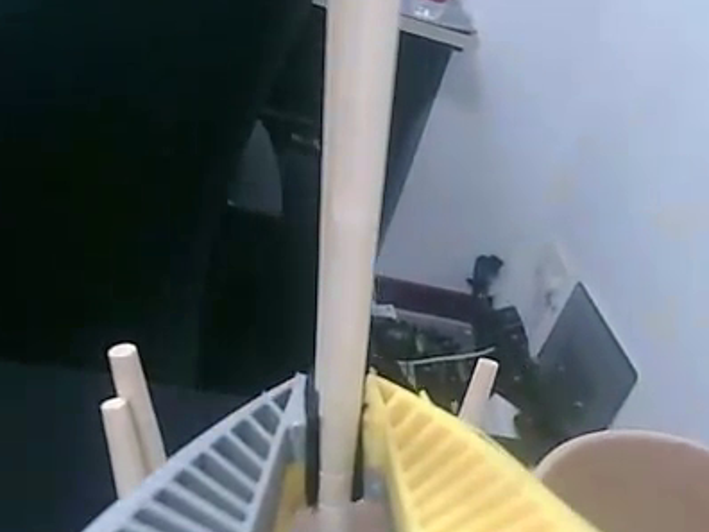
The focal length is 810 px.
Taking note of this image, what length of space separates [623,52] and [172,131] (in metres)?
0.95

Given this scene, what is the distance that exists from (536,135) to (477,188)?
0.15m

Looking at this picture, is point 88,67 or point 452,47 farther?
point 452,47

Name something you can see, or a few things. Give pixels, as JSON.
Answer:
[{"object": "stick", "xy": [357, 145]}]

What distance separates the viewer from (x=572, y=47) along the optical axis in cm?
140.0

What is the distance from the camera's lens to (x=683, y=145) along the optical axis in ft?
3.54

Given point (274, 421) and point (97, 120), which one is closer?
point (274, 421)

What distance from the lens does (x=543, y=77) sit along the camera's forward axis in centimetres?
143.3

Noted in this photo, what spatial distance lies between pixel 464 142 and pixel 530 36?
224mm

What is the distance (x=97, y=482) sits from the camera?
1.215ft

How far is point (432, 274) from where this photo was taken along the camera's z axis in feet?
5.36

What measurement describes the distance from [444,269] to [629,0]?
60.7cm

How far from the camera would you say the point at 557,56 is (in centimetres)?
141.3

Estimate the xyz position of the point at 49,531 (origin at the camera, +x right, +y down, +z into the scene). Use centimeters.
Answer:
(-12.4, 10.8, 34.4)

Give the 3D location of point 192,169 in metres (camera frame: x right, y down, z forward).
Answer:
(-0.111, -0.066, 0.566)

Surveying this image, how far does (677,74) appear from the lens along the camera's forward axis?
111.8 centimetres

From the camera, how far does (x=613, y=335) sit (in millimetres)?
1163

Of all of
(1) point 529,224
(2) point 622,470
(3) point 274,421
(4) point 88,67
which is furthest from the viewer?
(1) point 529,224
